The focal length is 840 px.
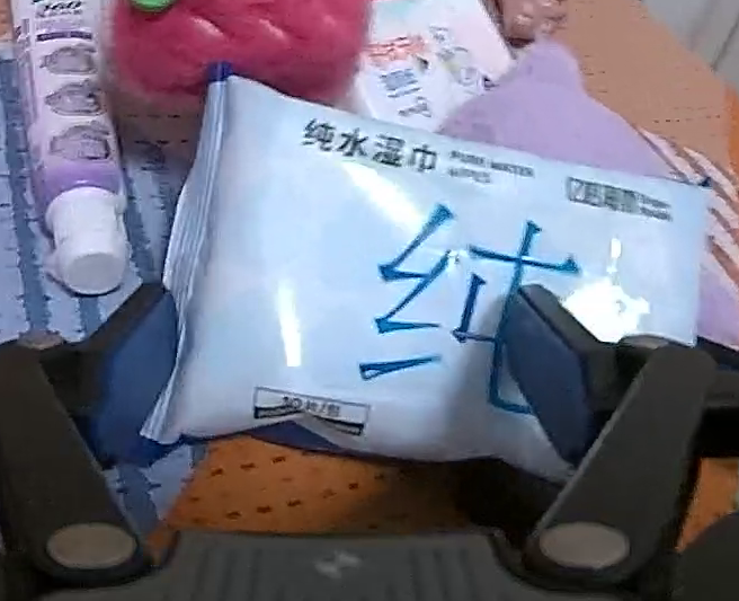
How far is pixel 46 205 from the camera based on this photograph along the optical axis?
185 mm

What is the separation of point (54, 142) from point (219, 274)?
6.8cm

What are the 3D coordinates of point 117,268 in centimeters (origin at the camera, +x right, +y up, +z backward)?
(-5.5, 0.6, -18.0)

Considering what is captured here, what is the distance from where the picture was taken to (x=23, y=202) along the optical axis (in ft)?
0.647

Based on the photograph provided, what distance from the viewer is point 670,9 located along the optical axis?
707 mm

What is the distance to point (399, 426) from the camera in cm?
15.6

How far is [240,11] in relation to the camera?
169 mm

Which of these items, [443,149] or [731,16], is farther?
[731,16]

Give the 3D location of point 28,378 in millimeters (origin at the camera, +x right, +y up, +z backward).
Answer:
(-40, -11, -95)

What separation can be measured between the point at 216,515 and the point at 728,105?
0.278m

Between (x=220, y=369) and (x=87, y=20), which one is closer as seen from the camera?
(x=220, y=369)

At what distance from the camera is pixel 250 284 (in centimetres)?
15.4

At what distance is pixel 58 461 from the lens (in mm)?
78

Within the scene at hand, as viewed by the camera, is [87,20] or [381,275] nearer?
[381,275]

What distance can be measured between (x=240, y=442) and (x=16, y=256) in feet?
0.226

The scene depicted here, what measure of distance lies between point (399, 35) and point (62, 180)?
0.321 feet

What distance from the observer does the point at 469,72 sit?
23.9 cm
